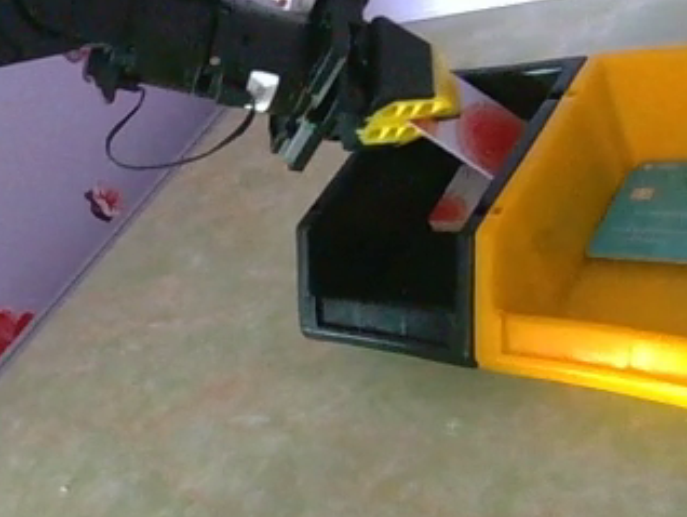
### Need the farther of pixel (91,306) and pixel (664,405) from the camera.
pixel (91,306)

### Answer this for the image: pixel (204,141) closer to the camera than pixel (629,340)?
no

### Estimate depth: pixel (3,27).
36.1 centimetres

